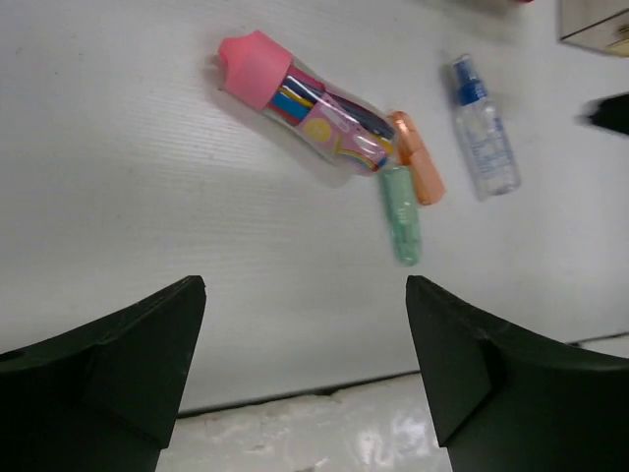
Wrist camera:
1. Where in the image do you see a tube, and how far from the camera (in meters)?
x=305, y=103, 0.249 m
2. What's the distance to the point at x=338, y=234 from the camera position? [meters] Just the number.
0.305
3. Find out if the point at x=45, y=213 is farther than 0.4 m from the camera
no
